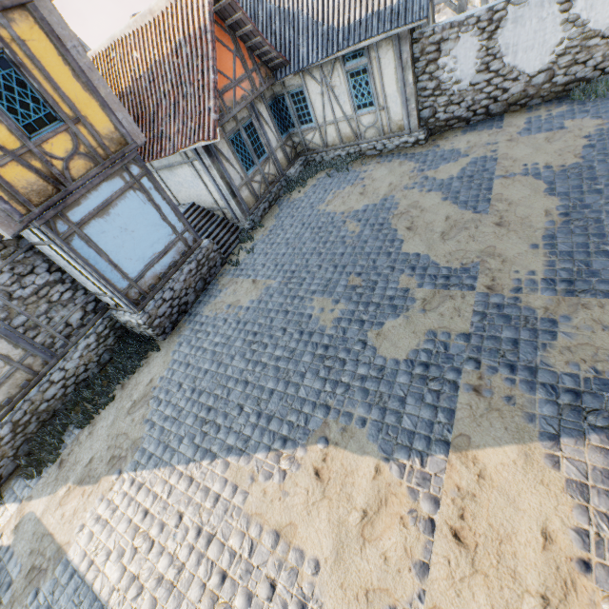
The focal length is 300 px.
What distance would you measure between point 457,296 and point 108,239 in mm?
8148

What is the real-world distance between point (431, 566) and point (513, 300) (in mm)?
4404

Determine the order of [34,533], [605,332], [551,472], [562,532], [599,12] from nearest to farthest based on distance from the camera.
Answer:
[562,532], [551,472], [605,332], [34,533], [599,12]

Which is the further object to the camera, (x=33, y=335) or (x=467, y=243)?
(x=33, y=335)

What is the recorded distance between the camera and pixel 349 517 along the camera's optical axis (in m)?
4.30

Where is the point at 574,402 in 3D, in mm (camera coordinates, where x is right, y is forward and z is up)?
(3744, 4227, -1354)

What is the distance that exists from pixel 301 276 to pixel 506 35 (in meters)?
9.14

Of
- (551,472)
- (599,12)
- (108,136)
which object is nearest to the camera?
(551,472)

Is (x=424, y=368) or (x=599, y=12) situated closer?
(x=424, y=368)

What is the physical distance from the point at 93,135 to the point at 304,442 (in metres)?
8.21

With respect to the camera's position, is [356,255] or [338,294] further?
[356,255]

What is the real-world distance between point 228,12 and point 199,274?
7460mm

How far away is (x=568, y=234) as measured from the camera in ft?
19.9

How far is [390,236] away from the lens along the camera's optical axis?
8094 mm

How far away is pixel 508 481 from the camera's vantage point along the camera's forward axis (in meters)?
3.92

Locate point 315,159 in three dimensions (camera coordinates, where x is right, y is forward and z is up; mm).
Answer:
(467, 12992, 6192)

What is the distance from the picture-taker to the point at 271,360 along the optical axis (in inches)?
266

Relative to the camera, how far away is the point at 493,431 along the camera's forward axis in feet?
14.3

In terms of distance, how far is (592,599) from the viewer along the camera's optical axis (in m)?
3.09

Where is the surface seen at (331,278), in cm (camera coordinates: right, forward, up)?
(70, 785, 67)

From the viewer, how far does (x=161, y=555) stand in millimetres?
4898

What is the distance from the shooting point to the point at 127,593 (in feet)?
15.4

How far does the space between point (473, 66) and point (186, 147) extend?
9115 mm
